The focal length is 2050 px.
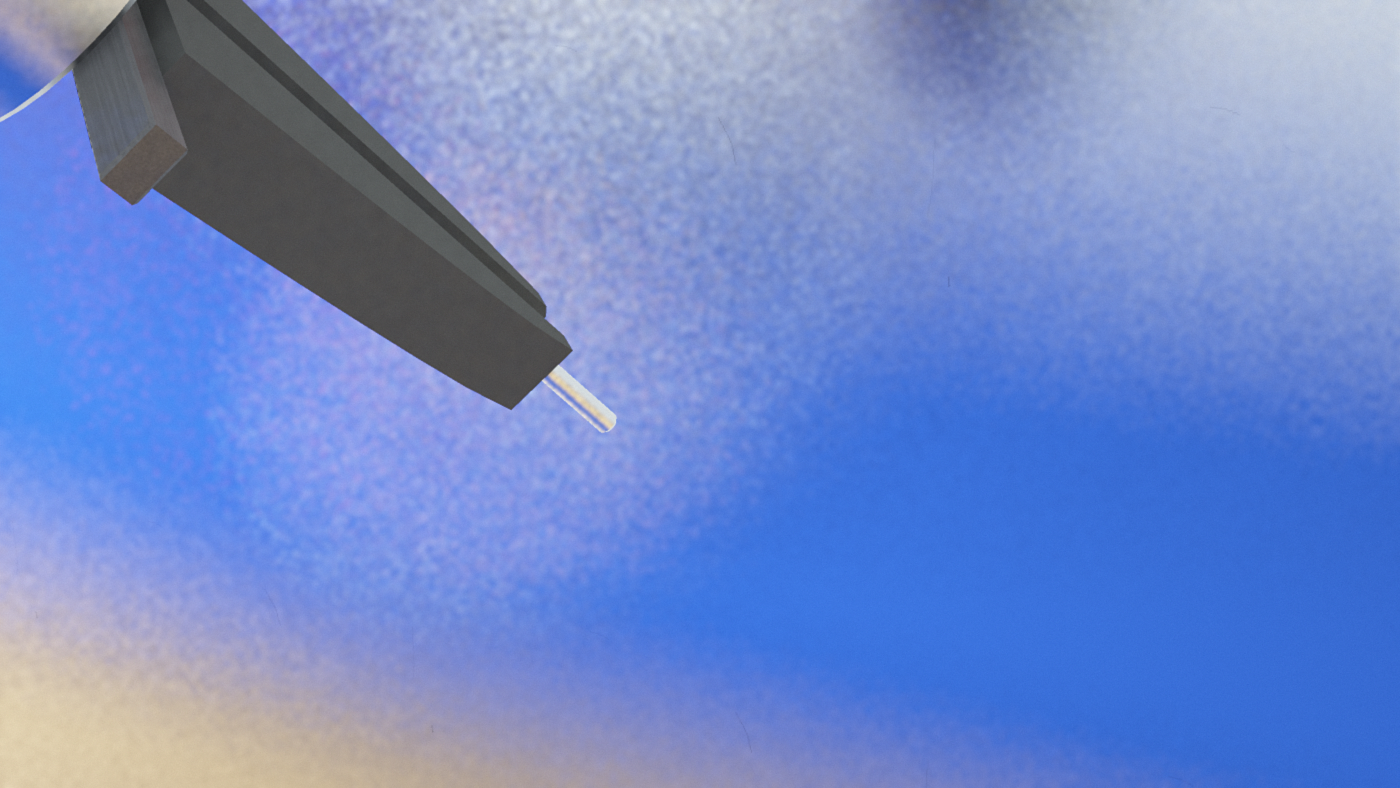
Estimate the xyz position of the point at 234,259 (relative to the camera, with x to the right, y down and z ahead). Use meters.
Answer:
(-0.124, -0.036, 0.548)

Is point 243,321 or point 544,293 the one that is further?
point 243,321

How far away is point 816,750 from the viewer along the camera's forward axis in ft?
1.66

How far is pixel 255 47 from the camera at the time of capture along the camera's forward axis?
315 mm

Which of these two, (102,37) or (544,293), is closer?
(102,37)

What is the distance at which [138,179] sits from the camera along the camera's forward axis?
0.815ft

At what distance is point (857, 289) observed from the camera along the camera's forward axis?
0.46 metres

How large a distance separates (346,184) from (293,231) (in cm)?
1.0

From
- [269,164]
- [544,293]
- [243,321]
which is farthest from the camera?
[243,321]

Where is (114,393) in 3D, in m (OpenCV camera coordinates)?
(-0.168, 0.000, 0.590)

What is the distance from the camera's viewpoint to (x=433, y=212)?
1.116 feet

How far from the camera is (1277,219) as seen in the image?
403 millimetres

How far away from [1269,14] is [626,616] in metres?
0.22

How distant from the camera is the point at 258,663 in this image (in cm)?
59.9

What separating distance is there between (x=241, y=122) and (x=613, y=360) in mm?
223

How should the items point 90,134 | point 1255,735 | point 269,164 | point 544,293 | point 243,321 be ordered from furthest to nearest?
point 243,321, point 544,293, point 1255,735, point 269,164, point 90,134

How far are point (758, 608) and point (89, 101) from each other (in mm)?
270

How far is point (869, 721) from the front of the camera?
0.50m

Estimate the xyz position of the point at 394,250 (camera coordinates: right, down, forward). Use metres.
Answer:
(-0.045, -0.021, 0.305)

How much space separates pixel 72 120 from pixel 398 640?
0.17 m

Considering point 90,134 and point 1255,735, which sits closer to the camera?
point 90,134

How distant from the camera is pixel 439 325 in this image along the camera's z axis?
320 mm

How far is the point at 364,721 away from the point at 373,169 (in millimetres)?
299
